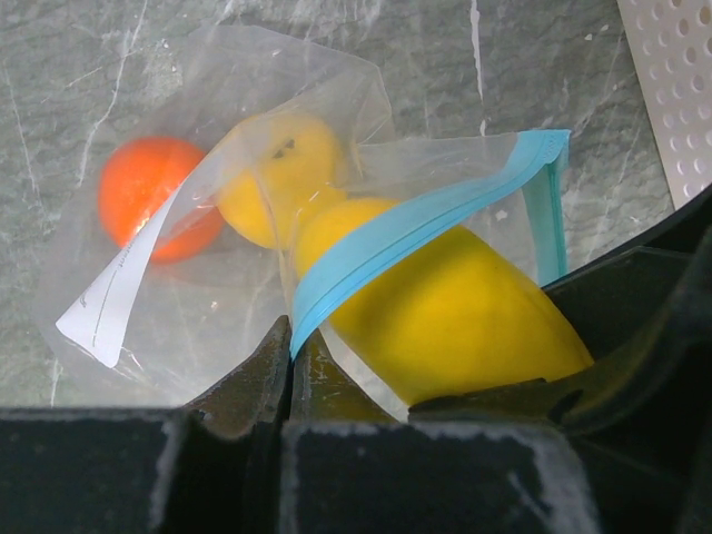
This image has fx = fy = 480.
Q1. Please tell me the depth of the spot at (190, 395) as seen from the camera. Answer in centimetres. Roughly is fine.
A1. approx. 34 cm

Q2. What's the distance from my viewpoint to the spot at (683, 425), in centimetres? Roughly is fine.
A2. approx. 7 cm

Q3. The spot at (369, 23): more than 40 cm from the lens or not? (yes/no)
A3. no

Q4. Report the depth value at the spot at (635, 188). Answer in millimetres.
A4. approx. 326 mm

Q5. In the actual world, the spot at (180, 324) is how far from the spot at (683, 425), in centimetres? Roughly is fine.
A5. approx. 32 cm

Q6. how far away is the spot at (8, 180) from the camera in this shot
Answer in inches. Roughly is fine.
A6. approx. 13 in

